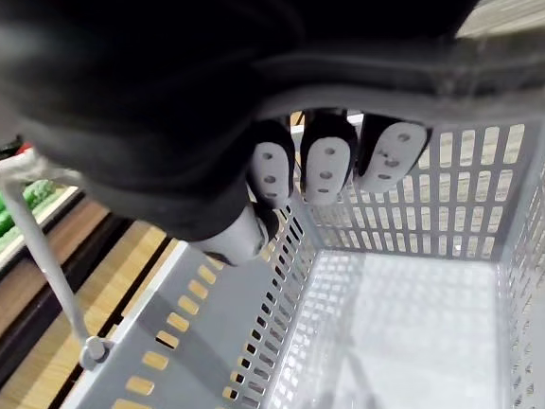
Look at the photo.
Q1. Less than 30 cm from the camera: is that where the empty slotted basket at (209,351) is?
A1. Yes.

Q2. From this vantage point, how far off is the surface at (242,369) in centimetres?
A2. ~26.2 cm.

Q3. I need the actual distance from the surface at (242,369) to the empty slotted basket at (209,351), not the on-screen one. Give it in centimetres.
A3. ~5.4 cm.

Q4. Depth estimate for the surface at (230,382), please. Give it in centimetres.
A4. ~24.7 cm.

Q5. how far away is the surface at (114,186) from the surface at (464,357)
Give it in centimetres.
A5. ~31.3 cm.

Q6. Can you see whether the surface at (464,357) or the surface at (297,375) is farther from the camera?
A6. The surface at (297,375).

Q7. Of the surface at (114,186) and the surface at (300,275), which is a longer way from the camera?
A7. The surface at (300,275).

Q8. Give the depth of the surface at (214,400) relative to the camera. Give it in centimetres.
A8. ~23.0 cm.

